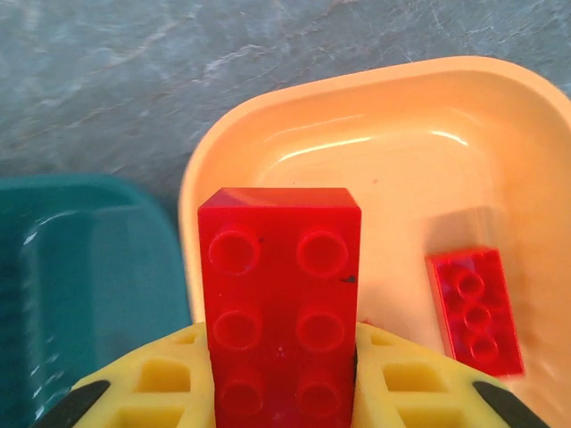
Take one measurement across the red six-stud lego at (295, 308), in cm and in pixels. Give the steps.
Physical size: about 3.0 cm
Endpoints: (204, 308), (356, 308)
Size in pixels = 356 - 204 = 152 px
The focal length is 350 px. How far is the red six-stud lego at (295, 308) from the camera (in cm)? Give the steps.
Distance = focal length * physical size / size in pixels = 350 * 3.0 / 152 = 6.9 cm
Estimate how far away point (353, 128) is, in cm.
18.8
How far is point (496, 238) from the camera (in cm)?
18.5
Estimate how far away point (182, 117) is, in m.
0.222
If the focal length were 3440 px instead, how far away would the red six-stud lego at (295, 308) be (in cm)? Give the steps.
Distance = focal length * physical size / size in pixels = 3440 * 3.0 / 152 = 67.9 cm
